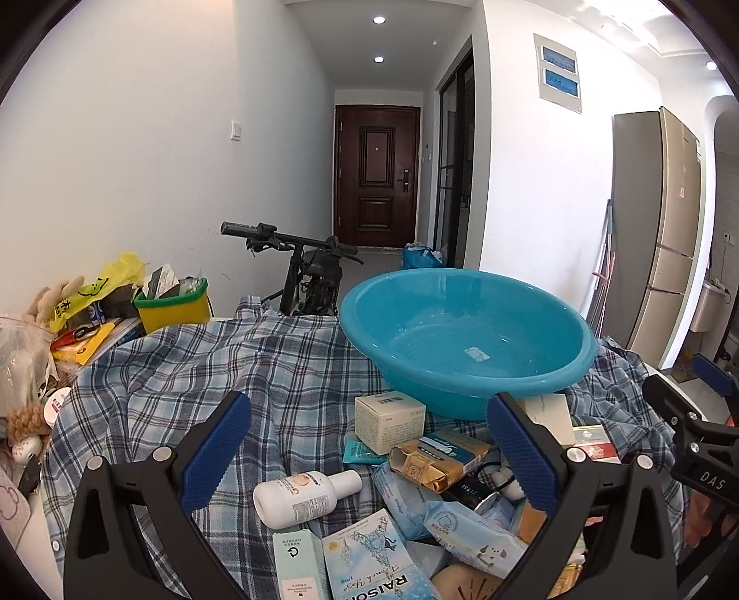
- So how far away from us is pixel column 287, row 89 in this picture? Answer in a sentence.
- It's 5.0 feet away.
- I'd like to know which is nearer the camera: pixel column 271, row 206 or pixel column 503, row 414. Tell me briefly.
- Closer: pixel column 503, row 414
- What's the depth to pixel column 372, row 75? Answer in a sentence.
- I'd say 8.8 feet.
